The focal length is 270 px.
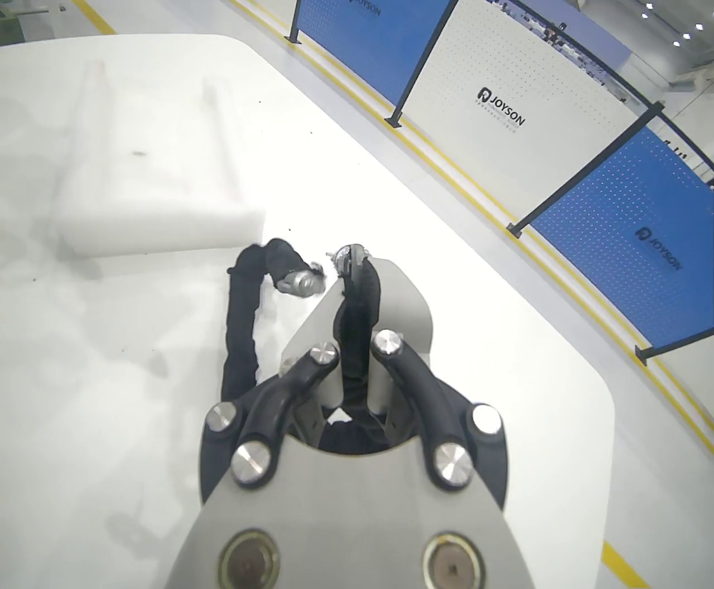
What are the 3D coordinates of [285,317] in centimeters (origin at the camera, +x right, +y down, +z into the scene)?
(-6.9, 3.2, 26.3)

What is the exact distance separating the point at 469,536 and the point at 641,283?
2820mm

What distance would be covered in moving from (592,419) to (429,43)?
2621 mm

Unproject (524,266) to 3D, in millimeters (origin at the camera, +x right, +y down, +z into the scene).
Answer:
(1307, -140, 2043)

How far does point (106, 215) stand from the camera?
195 mm

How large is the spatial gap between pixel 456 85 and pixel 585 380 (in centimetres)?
244.2

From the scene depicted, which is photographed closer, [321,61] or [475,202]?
[475,202]

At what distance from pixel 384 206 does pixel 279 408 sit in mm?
381

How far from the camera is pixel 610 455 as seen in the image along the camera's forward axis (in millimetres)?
329

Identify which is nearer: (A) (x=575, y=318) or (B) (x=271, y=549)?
(B) (x=271, y=549)

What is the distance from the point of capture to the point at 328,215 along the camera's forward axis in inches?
14.04

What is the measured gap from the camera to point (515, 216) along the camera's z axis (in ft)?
7.427

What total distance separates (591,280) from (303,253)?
2682 millimetres

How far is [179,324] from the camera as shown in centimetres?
22.3

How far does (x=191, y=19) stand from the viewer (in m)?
2.086

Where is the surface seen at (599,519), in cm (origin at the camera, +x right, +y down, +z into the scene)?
(28.2, 27.2, 27.5)

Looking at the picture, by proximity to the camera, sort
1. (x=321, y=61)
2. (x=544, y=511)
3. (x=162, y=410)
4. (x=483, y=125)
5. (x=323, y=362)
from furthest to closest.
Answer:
(x=321, y=61) > (x=483, y=125) > (x=544, y=511) > (x=162, y=410) > (x=323, y=362)

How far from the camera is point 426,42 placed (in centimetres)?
197.3

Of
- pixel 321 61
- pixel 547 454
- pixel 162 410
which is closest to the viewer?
pixel 162 410

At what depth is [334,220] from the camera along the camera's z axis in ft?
1.166

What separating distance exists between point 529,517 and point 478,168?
251.9 centimetres

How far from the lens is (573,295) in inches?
81.75

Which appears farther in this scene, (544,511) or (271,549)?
(544,511)
